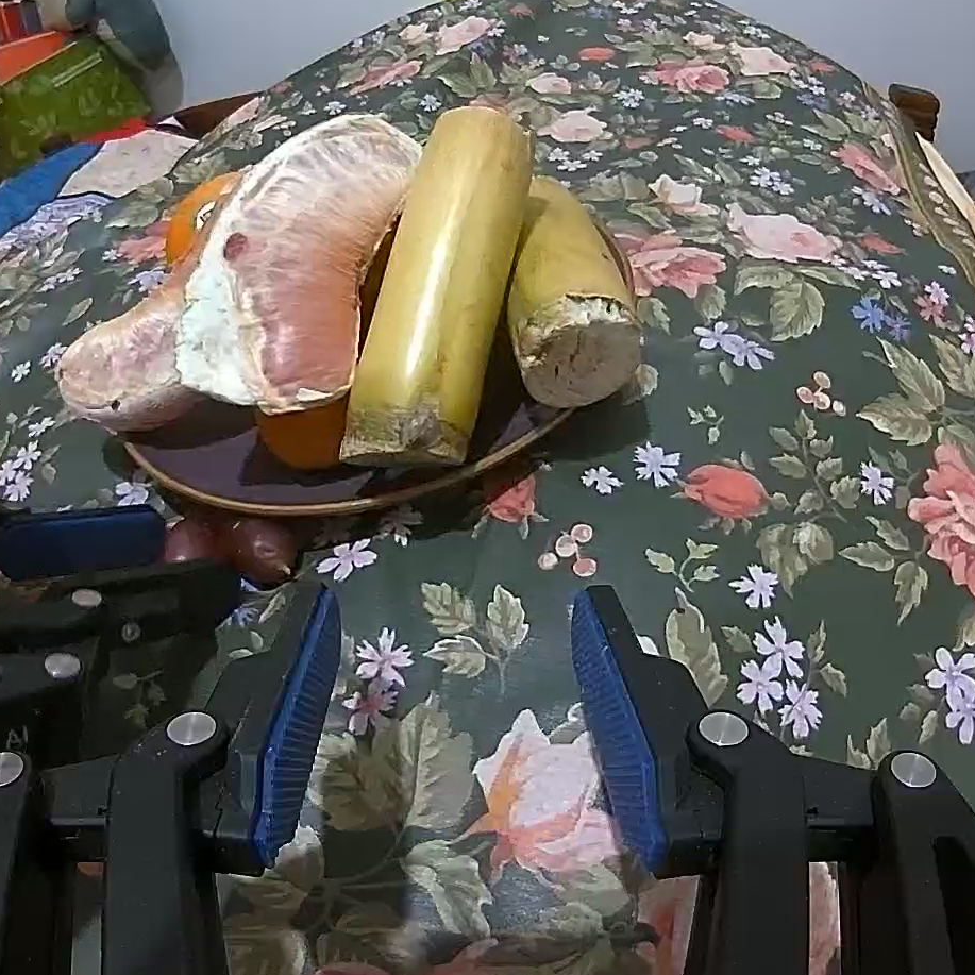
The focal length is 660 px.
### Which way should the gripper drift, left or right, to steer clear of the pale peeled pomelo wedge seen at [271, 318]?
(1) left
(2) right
(2) right

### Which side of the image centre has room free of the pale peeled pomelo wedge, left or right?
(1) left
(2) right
(2) right

